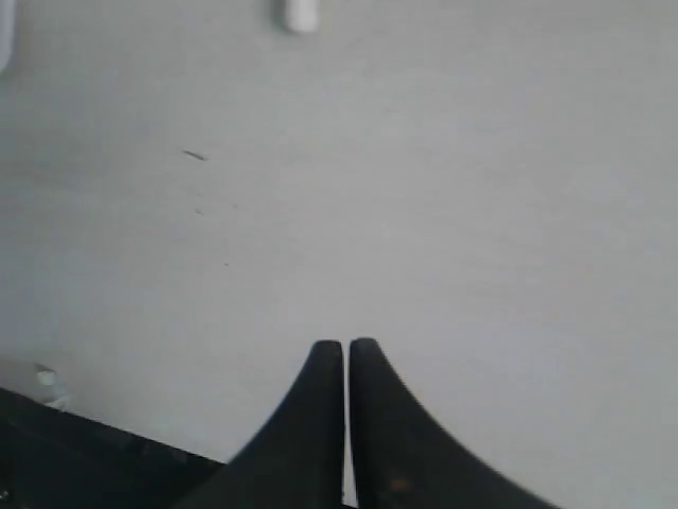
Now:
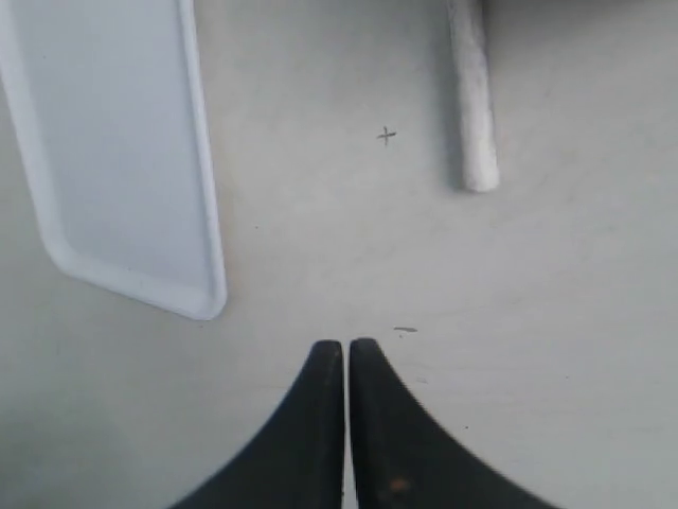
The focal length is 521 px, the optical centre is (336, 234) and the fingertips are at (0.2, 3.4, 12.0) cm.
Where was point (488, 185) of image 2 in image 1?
[305, 25]
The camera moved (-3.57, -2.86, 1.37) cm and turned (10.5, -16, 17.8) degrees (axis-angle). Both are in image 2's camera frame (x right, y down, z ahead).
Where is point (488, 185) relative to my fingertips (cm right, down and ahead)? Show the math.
Match in image 1: (305, 25)
Lens distortion: small
Corrected for the turn = (305, 25) rotated by (-10.5, 16, -17.8) degrees = (402, 124)
Parallax in x = 402 - 488 = -86 px
Pixels from centre = 402 - 336 = 66 px
Depth = (focal length * move right - pixels from centre * move ahead) / parallax = (521 * (-3.57) - 66 * 1.37) / (-86) = (-1859.97 - 90.42) / (-86) = -1950.39 / (-86) = 22.7 cm
Right of the camera = (x - centre x) * depth / focal length = (488 - 336) * 22.7 / 521 = 6.6 cm
Down from the camera = (y - centre y) * depth / focal length = (185 - 234) * 22.7 / 521 = -2.1 cm
Offset = (right, down, depth) - fingertips = (6.6, -2.1, 22.7) - (0.2, 3.4, 12.0) = (6.4, -5.5, 10.7) cm
Between the fingers? no
